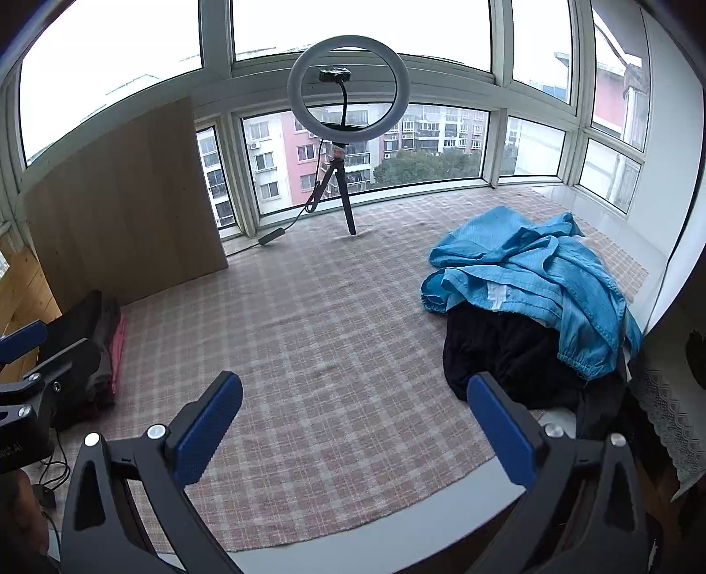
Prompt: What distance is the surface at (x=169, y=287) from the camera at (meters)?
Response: It's 0.551 m away.

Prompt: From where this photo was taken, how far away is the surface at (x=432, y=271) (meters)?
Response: It's about 0.548 m away.

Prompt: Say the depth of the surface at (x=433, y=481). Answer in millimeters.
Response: That's 260 mm.

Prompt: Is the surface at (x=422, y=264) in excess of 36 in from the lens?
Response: no

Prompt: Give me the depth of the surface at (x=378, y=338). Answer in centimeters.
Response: 42.8 cm or so.

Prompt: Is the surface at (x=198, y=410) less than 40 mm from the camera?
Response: no

